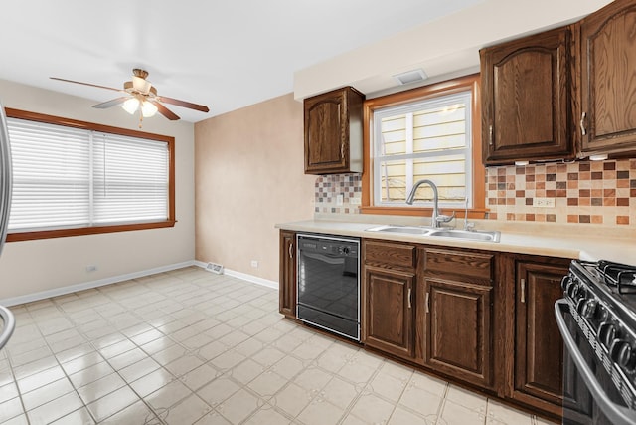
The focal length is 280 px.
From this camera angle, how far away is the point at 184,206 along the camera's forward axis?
486cm

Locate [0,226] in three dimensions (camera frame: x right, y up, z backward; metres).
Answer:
(-0.64, -0.03, -0.57)

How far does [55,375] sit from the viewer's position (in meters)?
1.96

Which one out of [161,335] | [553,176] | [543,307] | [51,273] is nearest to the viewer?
[543,307]

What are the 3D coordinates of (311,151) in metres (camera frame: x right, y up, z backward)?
(-0.07, 0.64, -2.96)

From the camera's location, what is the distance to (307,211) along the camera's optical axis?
11.3 ft

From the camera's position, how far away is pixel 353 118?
276 cm

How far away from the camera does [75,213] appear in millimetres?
3727

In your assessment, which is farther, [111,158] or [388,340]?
[111,158]

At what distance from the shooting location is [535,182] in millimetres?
2098

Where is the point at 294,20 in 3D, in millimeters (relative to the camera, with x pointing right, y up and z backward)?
(-179, 1470, -2164)

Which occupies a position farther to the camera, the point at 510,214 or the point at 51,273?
the point at 51,273

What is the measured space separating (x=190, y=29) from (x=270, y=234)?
2.41 metres

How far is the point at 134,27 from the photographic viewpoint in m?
2.26

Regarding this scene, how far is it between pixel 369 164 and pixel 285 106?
1445 millimetres

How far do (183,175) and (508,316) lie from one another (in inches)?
191

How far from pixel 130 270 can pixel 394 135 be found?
13.5ft

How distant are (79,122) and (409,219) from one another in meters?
4.29

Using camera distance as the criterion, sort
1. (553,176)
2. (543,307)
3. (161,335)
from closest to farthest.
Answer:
(543,307), (553,176), (161,335)

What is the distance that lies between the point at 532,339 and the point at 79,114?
519cm

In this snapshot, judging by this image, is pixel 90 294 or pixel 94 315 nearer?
pixel 94 315

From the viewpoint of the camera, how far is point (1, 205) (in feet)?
1.81

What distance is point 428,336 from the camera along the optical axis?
192 centimetres
